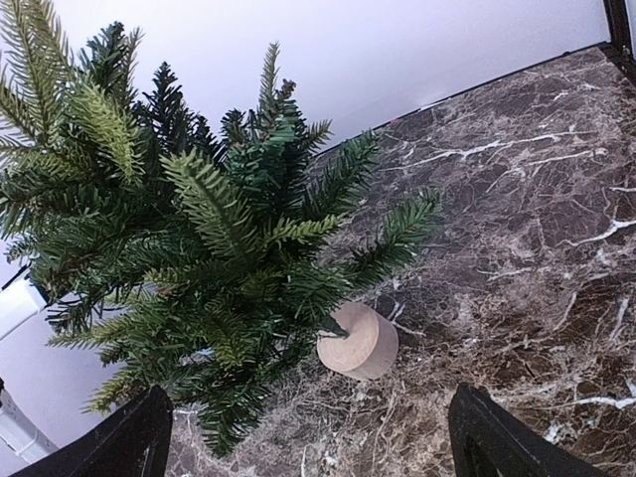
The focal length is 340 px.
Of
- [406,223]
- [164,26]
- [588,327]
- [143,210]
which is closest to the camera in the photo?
[143,210]

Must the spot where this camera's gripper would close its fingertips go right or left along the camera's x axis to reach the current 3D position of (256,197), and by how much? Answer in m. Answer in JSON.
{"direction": "left", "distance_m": 0.028}

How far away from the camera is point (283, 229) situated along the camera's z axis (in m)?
0.169

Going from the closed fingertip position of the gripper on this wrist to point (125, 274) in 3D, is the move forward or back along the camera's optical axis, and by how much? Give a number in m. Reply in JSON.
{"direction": "forward", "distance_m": 0.061}

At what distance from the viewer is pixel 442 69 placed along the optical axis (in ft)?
1.659

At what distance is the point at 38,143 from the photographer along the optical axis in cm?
11.9

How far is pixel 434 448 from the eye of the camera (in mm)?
261

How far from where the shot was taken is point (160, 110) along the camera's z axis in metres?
0.201

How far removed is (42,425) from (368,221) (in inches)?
34.36

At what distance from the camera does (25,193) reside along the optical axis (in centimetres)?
12.4

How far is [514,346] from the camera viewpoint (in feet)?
0.875

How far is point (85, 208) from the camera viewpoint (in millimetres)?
149

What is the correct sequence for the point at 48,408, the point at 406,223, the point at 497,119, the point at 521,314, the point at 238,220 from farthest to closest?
the point at 48,408 > the point at 497,119 > the point at 521,314 > the point at 406,223 > the point at 238,220

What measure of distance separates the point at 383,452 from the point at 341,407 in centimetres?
7.5

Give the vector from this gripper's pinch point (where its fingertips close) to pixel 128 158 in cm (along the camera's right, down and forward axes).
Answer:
(-8.4, -8.9, 4.6)

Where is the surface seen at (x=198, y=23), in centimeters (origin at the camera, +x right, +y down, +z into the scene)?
(-19.7, -38.3, 50.0)

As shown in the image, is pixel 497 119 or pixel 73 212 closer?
pixel 73 212

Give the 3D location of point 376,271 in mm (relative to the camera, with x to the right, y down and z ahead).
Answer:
(45, 22, 224)

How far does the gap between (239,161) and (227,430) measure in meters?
0.144

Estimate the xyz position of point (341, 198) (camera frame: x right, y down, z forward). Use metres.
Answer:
(0.020, -0.025, 0.205)

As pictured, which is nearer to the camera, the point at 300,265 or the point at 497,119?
the point at 300,265

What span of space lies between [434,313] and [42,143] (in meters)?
0.363

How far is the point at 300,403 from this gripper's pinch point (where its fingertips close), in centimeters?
32.9

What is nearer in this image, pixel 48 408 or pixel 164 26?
pixel 164 26

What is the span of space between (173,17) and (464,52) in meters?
0.511

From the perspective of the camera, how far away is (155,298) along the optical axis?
160 millimetres

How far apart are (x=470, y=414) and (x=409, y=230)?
0.431 feet
